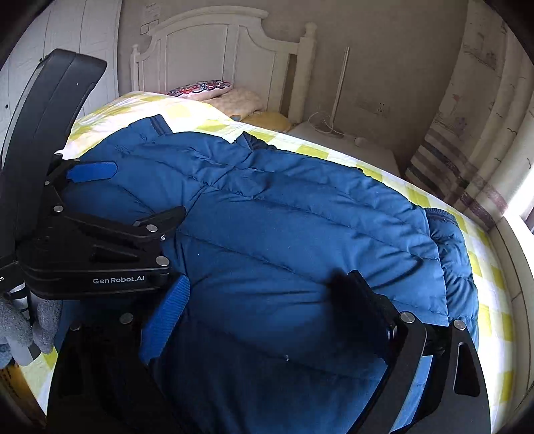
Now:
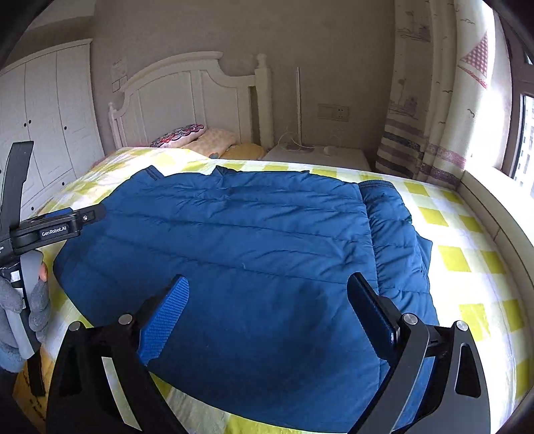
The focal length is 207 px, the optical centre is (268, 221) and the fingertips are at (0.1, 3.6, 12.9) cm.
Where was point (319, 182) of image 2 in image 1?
[388, 197]
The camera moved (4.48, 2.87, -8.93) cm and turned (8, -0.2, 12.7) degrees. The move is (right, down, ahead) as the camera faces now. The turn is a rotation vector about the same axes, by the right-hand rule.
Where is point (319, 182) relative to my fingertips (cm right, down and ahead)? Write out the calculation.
In image 1: (388, 197)
Lens distortion: too large to triangulate
Depth by eye ~ 27.2 cm
Right of the camera ~ 7.0 cm
Down from the camera ~ -5.4 cm
Offset = (right, down, depth) - fingertips = (7.0, -5.4, 27.2) - (0.1, 3.6, 12.9) = (6.9, -9.0, 14.3) cm
Is that point where the fingertips would close? no
